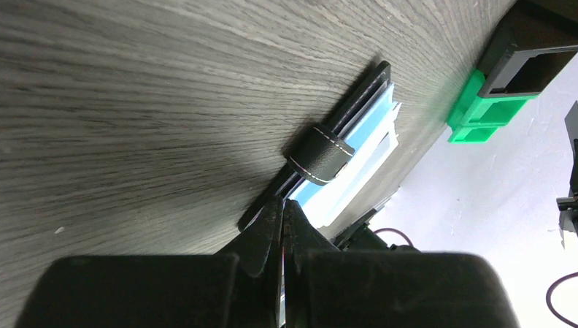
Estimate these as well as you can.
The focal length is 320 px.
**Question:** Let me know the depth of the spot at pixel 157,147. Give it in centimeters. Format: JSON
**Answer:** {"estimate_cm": 7.6}

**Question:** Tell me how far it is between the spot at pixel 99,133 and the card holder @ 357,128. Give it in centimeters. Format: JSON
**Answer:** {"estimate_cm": 11.4}

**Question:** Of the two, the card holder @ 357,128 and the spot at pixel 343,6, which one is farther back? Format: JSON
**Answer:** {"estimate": "card holder @ 357,128"}

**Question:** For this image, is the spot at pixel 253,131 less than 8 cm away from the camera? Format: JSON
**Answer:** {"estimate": false}

